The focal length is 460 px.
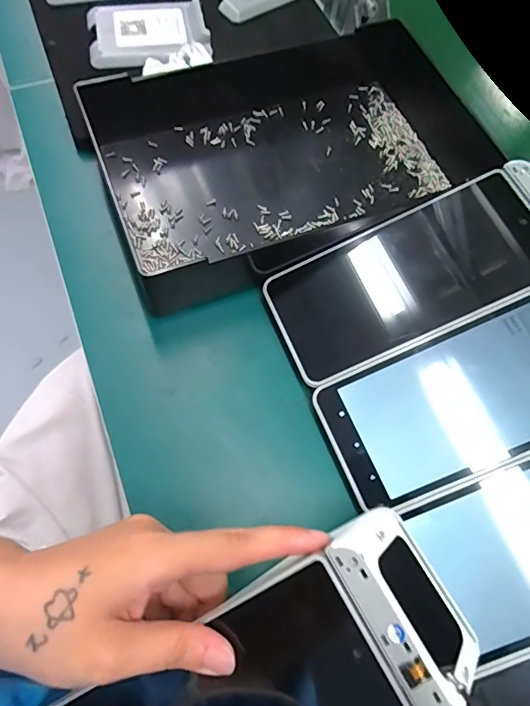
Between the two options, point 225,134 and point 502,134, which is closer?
point 225,134

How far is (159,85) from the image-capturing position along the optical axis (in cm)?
33.1

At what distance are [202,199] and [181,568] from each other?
248 millimetres

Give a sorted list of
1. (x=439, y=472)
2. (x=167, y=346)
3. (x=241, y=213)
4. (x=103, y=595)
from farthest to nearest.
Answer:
(x=241, y=213), (x=167, y=346), (x=439, y=472), (x=103, y=595)

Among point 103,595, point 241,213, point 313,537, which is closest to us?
point 103,595

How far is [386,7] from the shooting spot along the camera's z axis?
0.414 metres

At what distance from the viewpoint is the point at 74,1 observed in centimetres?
40.5

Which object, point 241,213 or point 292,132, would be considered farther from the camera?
point 292,132

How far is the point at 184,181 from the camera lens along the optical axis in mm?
342

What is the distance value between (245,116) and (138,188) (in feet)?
0.358

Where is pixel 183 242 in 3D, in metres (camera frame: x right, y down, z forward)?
(-0.058, -0.079, 0.322)

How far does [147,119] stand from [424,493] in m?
0.330

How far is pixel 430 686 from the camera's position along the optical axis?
0.594 ft

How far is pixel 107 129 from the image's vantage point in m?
0.338

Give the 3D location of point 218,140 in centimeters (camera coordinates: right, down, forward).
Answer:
(-3.7, -16.8, 36.0)

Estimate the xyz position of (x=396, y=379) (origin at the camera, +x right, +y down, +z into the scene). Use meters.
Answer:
(0.078, 0.016, 0.276)

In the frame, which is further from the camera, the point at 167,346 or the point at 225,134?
the point at 225,134

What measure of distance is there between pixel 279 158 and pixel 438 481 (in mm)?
261

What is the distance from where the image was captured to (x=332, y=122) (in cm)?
37.6

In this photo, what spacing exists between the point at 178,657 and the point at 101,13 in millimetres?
488

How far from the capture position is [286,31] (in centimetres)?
42.5

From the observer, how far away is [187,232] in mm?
326

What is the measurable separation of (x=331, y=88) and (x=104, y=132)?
0.631 ft
